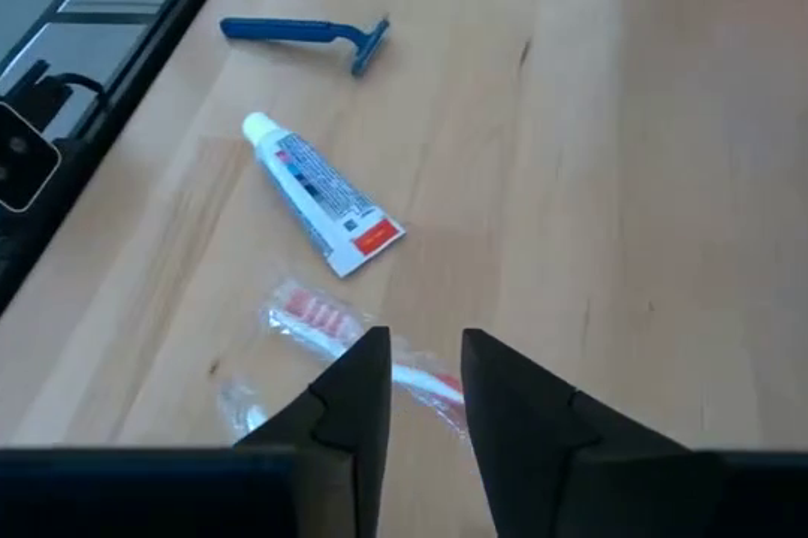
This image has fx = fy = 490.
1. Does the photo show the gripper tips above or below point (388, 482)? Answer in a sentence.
The gripper tips appear above point (388, 482) in the photo.
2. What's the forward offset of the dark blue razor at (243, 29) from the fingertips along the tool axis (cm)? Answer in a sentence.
The approach depth from the fingertips to the dark blue razor at (243, 29) is about 24.8 centimetres.
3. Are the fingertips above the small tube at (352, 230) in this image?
No.
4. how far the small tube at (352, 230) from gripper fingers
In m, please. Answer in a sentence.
The straight-line distance between the gripper tips and the small tube at (352, 230) is 0.121 metres.
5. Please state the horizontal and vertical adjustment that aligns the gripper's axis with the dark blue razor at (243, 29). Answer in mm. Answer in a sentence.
To line the gripper up with the dark blue razor at (243, 29) in its own frame, it should move 103 millimetres to the left and 90 millimetres up.
